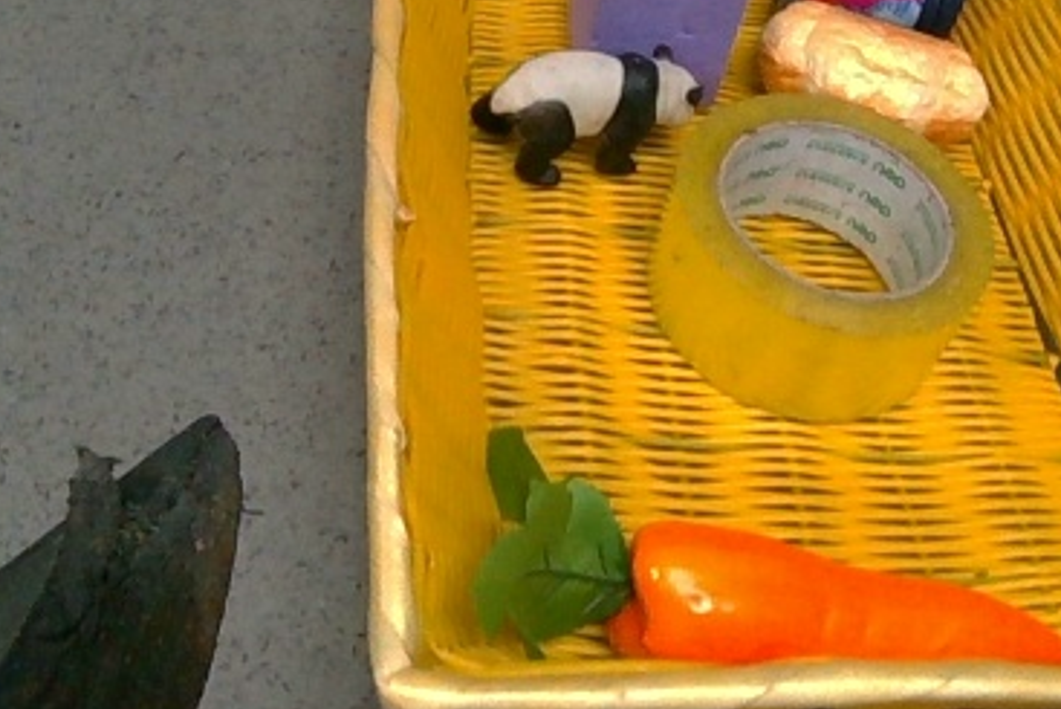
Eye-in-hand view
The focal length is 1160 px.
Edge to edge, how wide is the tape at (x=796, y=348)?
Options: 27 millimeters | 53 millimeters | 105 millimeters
105 millimeters
